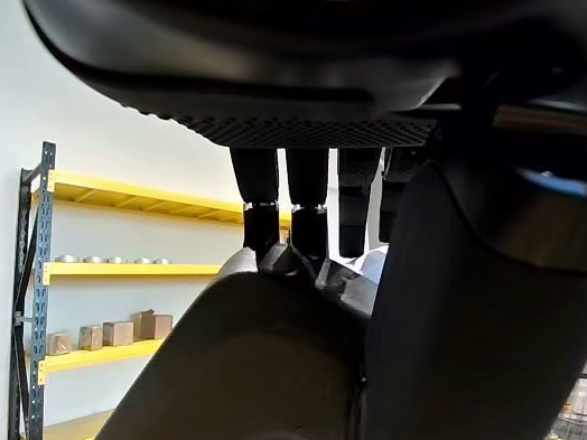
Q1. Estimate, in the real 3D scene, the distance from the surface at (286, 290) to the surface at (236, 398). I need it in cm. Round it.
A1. 3cm

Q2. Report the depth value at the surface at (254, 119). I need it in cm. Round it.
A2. 8cm

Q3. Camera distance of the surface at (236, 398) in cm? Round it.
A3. 10cm

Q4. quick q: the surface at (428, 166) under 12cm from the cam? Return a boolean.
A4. true

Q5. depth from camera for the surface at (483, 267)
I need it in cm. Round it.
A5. 6cm

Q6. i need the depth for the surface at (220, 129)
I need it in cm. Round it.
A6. 8cm

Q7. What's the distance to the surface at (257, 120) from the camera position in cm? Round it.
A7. 8cm

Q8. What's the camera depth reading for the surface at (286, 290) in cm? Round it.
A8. 11cm

